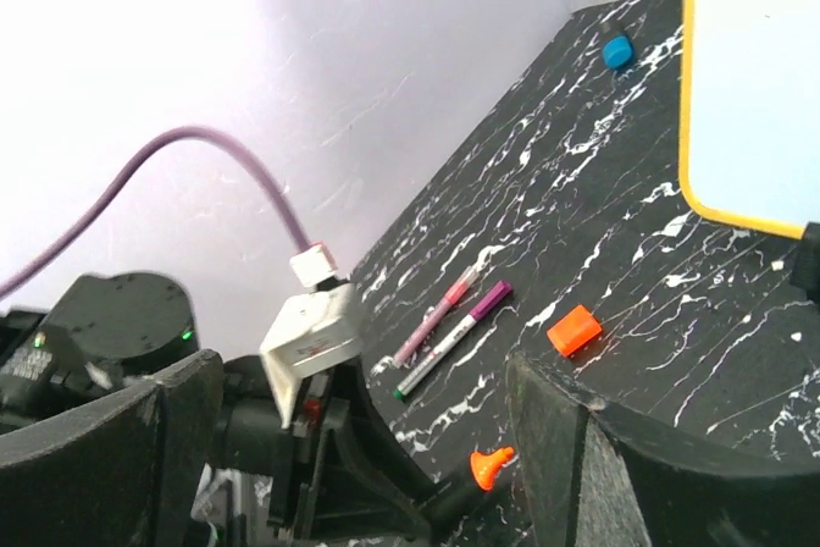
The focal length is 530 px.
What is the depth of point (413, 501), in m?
0.356
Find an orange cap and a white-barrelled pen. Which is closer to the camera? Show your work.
Orange cap: pixel (575, 330), depth ≈ 35.4 cm
White-barrelled pen: pixel (455, 340), depth ≈ 46.3 cm
Depths: 35.4 < 46.3
Closer: orange cap
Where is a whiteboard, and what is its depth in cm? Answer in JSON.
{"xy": [799, 110], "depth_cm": 24.8}
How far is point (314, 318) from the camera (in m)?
0.263
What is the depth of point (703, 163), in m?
0.307
